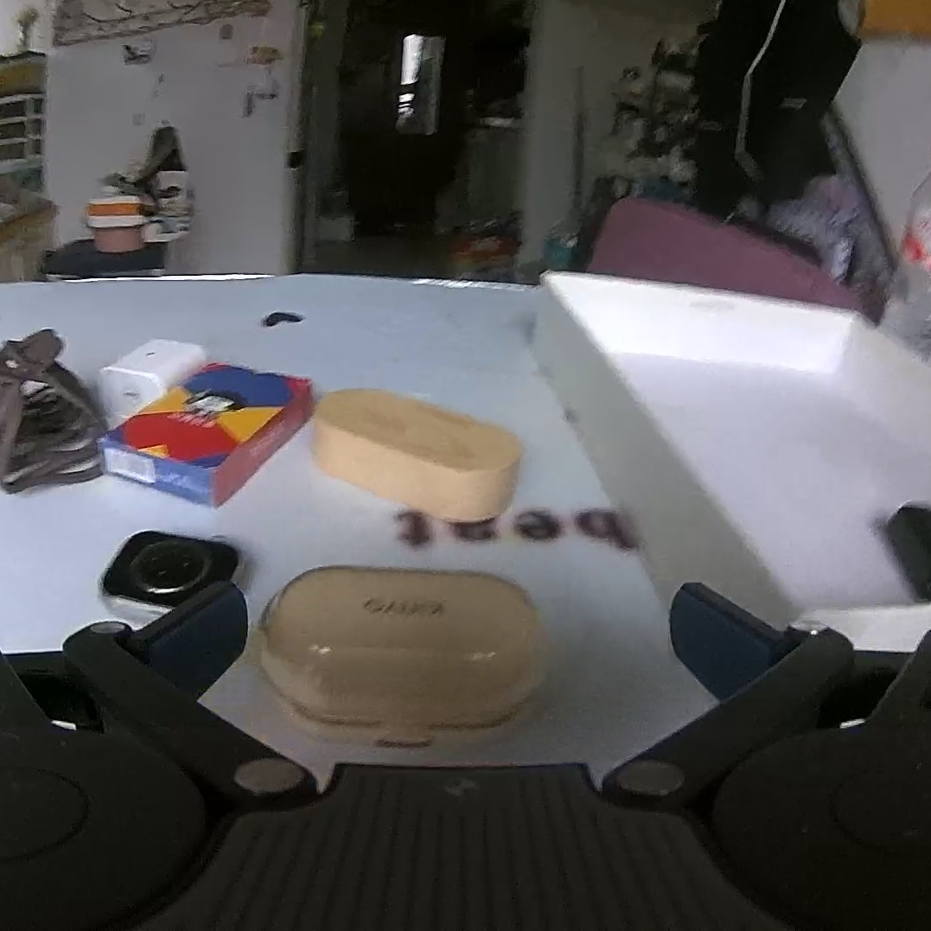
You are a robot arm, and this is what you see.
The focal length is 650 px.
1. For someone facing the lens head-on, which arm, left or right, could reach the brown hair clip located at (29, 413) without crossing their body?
right
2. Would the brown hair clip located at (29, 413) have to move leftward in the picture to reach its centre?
no
